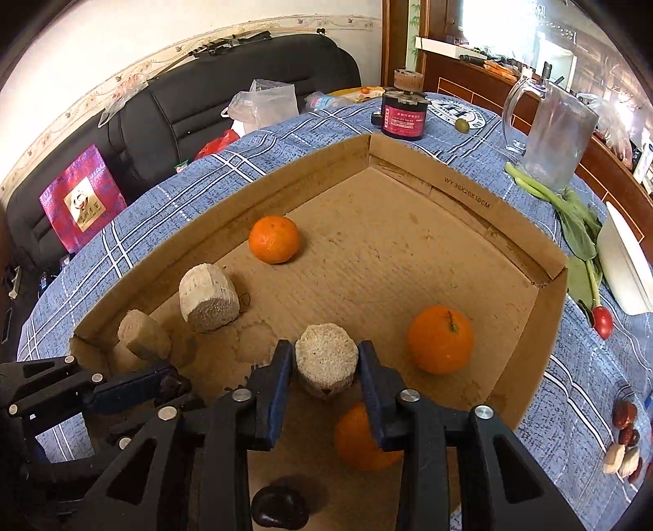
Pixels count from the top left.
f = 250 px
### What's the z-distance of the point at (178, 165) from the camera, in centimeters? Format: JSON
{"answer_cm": 75.8}

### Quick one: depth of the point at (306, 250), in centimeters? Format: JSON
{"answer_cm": 17.0}

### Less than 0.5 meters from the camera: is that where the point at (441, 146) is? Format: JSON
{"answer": true}

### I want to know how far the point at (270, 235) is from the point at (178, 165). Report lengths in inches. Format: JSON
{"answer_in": 35.2}

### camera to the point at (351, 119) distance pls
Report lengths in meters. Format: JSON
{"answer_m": 0.284}

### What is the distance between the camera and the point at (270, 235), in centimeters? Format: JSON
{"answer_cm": 14.8}

